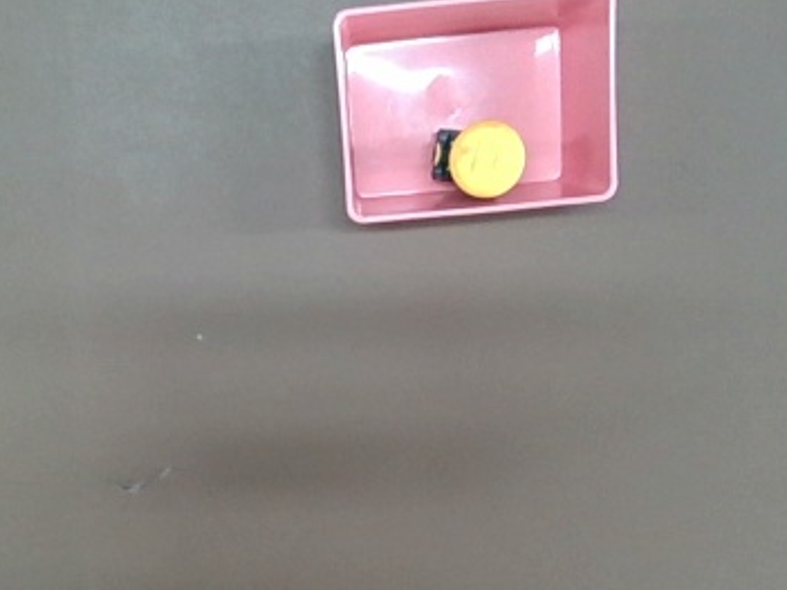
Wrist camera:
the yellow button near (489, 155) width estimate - 0.038m
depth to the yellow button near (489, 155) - 0.446m
